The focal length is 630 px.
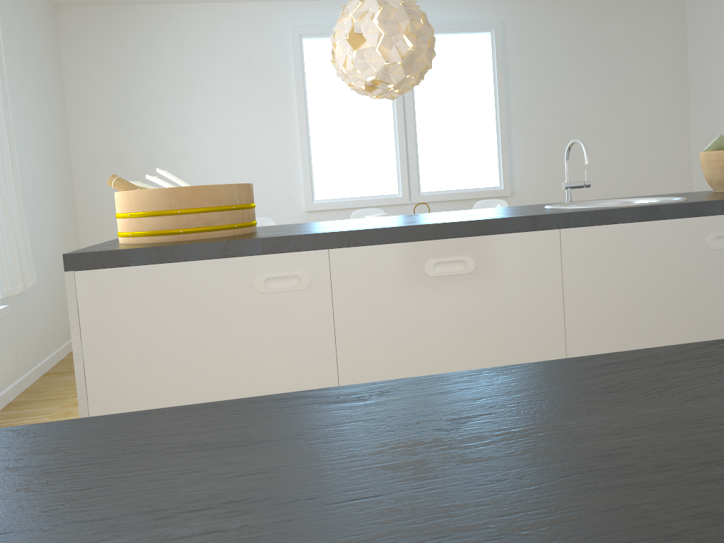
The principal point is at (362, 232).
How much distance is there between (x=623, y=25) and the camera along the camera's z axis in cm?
588

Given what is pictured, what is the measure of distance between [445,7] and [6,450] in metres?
5.80

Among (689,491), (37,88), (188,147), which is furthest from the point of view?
(188,147)

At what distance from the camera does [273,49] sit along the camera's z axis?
536cm

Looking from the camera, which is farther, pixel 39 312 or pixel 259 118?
pixel 259 118

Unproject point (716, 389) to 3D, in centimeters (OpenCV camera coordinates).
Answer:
(15, 7, 26)

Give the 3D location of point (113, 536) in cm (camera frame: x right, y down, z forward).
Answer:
(-7, 9, 18)

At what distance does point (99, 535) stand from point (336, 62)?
383 cm

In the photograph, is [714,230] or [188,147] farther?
[188,147]

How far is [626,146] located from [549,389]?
624 centimetres

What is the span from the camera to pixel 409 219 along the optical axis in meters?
1.82

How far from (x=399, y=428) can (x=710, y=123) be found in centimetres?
649

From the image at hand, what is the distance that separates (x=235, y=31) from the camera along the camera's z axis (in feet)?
17.4

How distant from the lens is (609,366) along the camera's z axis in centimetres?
30

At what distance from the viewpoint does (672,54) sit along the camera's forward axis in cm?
598

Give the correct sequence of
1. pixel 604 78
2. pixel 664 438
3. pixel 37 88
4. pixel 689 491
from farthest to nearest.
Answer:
pixel 604 78, pixel 37 88, pixel 664 438, pixel 689 491

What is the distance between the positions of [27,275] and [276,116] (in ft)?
8.13

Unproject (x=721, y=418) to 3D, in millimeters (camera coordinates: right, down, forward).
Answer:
(134, 69, 233)

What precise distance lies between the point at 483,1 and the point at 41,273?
14.0 feet

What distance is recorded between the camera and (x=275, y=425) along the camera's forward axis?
26cm

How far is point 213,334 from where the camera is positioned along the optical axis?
147 centimetres

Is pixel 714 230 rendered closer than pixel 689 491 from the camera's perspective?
No

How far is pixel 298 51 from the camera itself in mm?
5349
